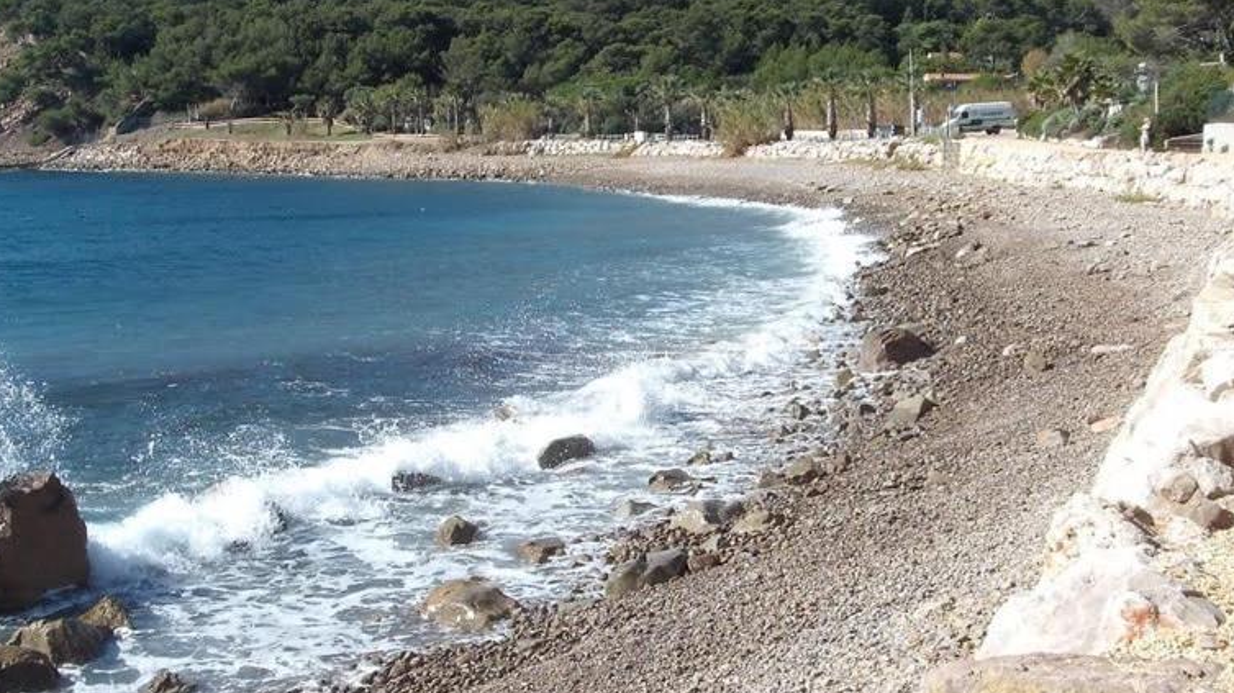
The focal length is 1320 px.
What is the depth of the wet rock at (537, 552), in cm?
1026.6
